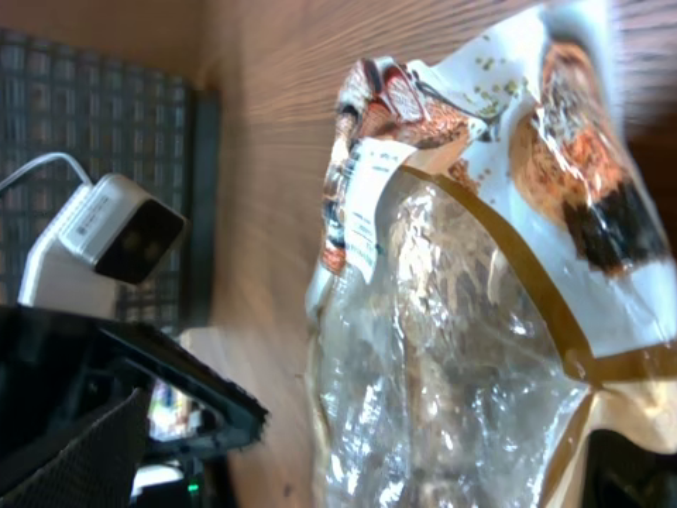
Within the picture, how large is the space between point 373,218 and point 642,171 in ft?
0.210

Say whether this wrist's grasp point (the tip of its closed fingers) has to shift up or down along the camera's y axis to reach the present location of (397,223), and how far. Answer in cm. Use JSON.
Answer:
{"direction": "up", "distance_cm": 4.2}

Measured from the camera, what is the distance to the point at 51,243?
205mm

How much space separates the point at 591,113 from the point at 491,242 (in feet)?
0.091

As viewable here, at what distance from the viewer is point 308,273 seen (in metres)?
0.253

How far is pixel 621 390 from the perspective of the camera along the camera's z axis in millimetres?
68

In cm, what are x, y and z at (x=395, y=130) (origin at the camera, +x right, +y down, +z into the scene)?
(1.5, -3.3, 12.0)

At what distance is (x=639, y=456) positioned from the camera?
0.071 m

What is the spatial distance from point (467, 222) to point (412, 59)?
0.086 m

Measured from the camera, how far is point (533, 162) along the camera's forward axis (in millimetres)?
81

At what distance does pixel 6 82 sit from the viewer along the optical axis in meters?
0.476

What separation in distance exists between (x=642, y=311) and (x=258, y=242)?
319 mm

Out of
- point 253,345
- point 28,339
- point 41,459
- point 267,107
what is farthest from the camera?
point 253,345

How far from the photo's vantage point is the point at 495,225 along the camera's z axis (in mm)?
84

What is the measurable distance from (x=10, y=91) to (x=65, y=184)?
0.103 m

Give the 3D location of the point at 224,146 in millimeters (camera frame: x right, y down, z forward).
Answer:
(-128, -123, 525)

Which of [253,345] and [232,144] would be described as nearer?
[253,345]

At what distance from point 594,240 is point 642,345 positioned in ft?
0.055

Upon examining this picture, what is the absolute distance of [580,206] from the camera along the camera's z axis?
71 millimetres

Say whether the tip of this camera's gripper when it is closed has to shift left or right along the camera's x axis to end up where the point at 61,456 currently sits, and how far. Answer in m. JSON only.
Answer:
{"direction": "left", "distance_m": 0.046}

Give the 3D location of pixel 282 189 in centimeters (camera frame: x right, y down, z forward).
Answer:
(-3.6, -4.2, 30.0)

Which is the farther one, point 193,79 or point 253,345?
point 193,79

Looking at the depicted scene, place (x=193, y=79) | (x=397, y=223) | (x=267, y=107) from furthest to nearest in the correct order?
(x=193, y=79), (x=267, y=107), (x=397, y=223)

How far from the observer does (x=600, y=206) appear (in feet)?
0.226

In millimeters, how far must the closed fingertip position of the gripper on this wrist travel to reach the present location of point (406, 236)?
45

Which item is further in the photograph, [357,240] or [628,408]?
[357,240]

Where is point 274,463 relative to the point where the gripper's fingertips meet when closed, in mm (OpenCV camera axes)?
(-48, 111, 224)
